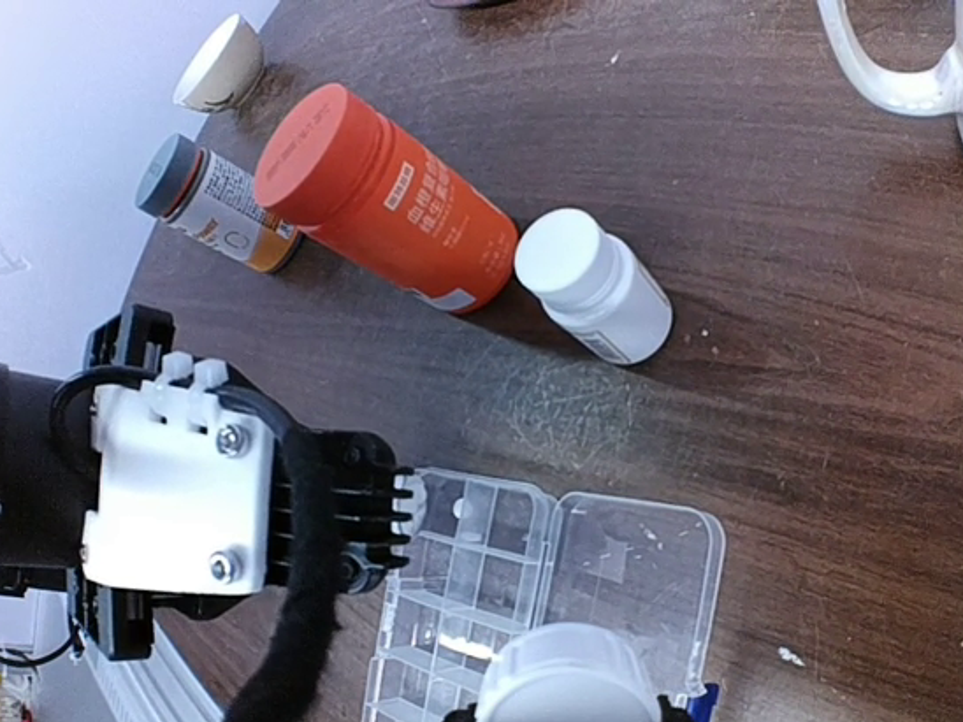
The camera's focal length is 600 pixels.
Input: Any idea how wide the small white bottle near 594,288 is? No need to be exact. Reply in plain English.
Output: My estimate is 0.03 m.
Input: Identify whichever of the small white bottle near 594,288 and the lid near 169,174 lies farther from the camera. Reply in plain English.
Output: The lid is further away.
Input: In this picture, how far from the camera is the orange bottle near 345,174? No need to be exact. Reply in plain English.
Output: Its depth is about 0.18 m.
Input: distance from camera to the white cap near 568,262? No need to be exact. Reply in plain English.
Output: Its depth is about 0.17 m.
